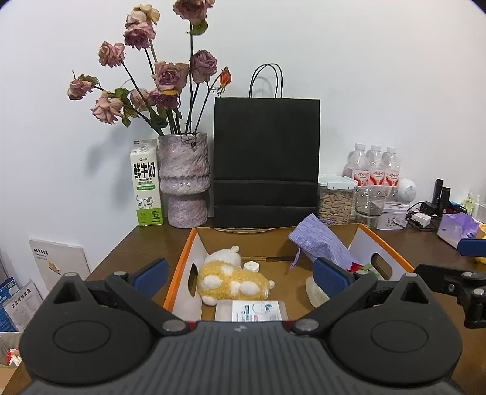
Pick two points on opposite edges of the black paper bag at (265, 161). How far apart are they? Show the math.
Real span ≈ 25.0 cm
Edges: (214, 161), (318, 163)
Span in pixels = √((318 - 214)² + (163 - 161)²) = 104 px
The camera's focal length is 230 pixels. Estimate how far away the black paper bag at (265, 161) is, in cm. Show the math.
Depth = focal length · real span / span in pixels = 230 · 25.0 / 104 = 55.3 cm
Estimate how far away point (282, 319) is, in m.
0.231
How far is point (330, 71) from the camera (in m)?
0.548
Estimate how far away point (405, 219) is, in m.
0.537
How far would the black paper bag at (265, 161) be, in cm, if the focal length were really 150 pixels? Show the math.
Depth = focal length · real span / span in pixels = 150 · 25.0 / 104 = 36.1 cm
